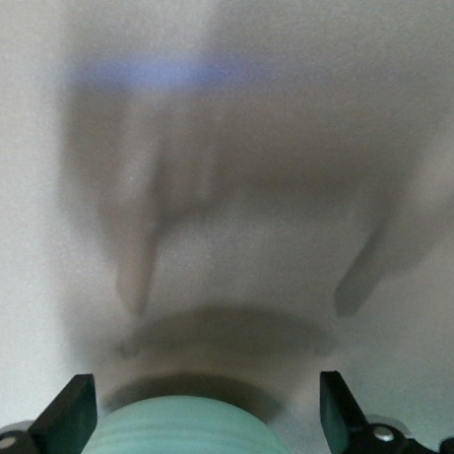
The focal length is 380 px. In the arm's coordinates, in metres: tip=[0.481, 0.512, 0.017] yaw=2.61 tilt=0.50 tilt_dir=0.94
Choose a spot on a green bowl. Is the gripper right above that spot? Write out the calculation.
Green bowl: at (193, 437)
Going straight down, the gripper lands at: (213, 342)
Gap right in the image ≈ -0.005 m
Gap up in the image ≈ -0.011 m
Image right, in the arm's axes = (cos(yaw), sin(yaw)) = (cos(2.61), sin(2.61)) = (-0.862, 0.507)
Image up, in the arm's axes = (-sin(yaw), cos(yaw)) = (-0.507, -0.862)
Move = gap right × image right + gap up × image up = -0.005 × (-0.862, 0.507) + (-0.011) × (-0.507, -0.862) = (0.010, 0.007) m
New position = tip + move = (0.481, 0.512) + (0.010, 0.007) = (0.491, 0.519) m
Length of the move = √(0.010² + 0.007²) = 0.012 m
Lined up (within 0.02 m)? 0.012 < 0.02, so yes
